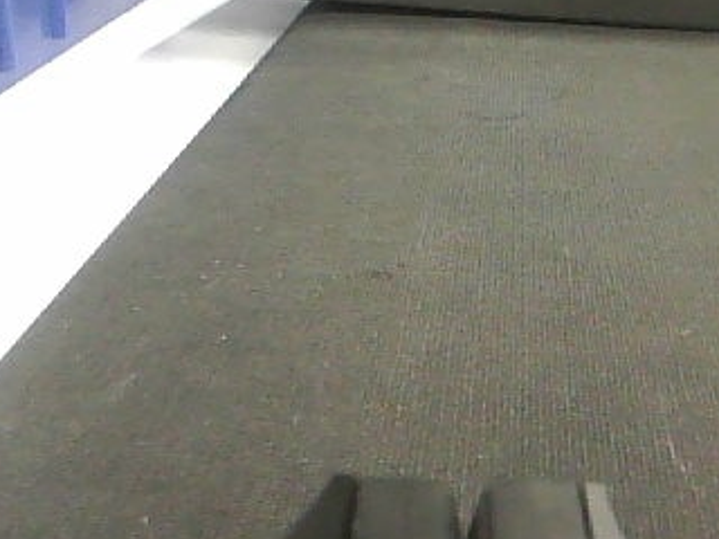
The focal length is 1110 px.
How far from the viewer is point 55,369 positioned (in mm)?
414

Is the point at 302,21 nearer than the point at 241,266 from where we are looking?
No

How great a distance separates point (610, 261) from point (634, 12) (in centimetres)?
49.2

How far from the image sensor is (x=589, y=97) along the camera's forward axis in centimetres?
76.5

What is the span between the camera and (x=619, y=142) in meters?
0.679

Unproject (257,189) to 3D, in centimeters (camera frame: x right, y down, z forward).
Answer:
(-5.4, -4.2, 59.6)

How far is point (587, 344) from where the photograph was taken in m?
0.438

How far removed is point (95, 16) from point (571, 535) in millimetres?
865

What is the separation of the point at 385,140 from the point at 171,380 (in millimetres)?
296

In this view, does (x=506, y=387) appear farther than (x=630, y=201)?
No

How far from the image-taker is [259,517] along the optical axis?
33.1cm

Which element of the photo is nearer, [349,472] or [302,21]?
[349,472]

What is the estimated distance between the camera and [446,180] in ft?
1.981

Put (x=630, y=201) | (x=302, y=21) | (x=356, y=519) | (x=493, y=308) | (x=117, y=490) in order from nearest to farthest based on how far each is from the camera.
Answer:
(x=356, y=519) < (x=117, y=490) < (x=493, y=308) < (x=630, y=201) < (x=302, y=21)

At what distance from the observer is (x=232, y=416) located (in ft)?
1.259

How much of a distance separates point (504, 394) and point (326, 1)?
2.124 ft

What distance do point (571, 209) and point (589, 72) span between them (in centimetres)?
27.9

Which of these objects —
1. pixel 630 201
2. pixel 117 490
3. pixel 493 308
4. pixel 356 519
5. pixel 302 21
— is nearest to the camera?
pixel 356 519

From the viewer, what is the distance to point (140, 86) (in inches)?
31.99

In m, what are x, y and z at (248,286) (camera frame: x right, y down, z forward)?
(-0.048, 0.007, 0.482)

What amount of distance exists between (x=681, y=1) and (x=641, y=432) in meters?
0.647

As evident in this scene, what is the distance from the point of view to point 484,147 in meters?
0.665

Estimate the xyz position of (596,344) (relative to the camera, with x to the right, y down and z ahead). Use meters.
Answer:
(0.095, 0.030, 0.438)
